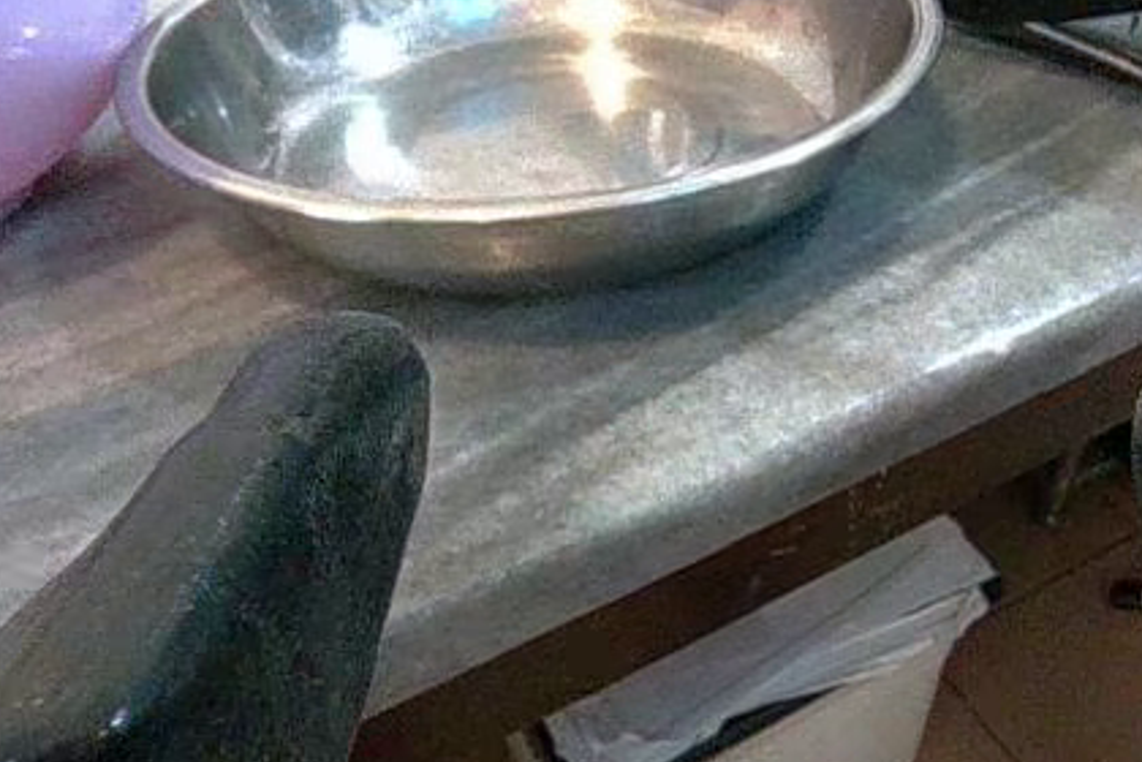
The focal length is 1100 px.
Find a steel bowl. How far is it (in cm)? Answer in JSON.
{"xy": [561, 93], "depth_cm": 24.8}
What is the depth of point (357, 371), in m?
0.087
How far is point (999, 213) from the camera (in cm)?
21.0
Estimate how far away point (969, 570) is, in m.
0.734
